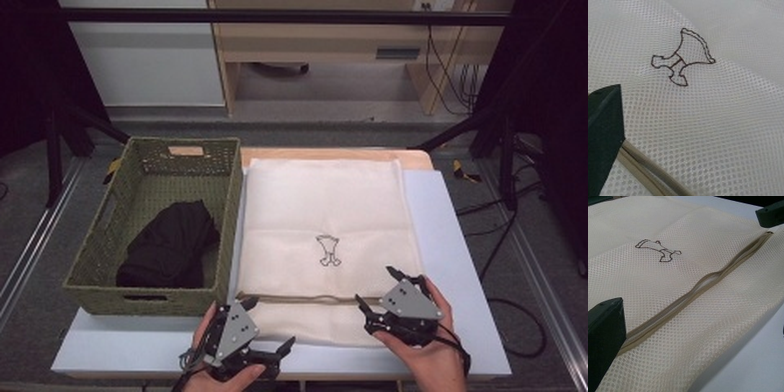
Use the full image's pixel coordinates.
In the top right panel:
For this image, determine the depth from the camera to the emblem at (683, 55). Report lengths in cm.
Around 25.3 centimetres.

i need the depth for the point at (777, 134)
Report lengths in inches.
Around 9.0 inches.

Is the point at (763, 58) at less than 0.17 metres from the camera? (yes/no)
No.

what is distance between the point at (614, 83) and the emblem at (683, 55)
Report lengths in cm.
Around 7.8 centimetres.

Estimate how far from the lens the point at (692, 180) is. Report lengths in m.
Around 0.176 metres.

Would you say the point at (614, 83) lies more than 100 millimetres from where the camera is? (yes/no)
Yes.

